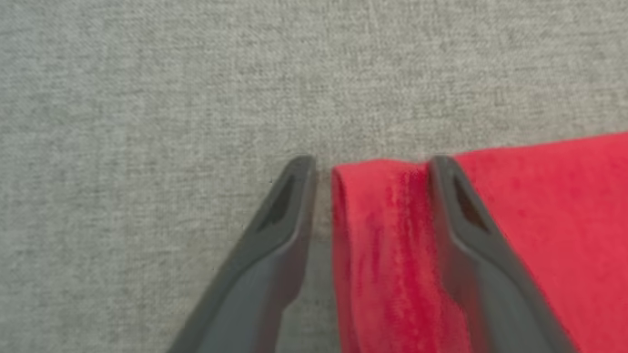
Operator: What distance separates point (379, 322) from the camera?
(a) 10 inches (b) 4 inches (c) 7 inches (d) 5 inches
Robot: (b)
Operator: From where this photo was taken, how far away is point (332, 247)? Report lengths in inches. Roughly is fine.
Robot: 4 inches
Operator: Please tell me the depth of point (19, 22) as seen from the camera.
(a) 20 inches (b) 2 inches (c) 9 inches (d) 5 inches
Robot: (d)
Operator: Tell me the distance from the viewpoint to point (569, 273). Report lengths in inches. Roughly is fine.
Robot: 4 inches
